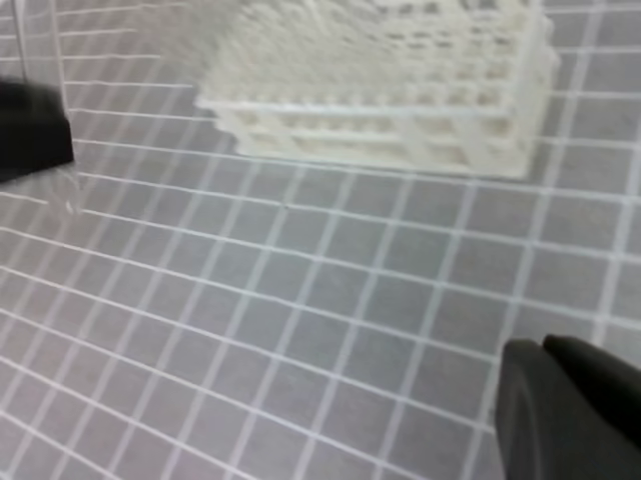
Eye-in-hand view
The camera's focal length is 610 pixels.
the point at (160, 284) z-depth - 481 mm.
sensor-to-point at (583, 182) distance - 373 mm.
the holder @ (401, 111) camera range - 373 mm.
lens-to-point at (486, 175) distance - 403 mm.
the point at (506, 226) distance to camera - 381 mm.
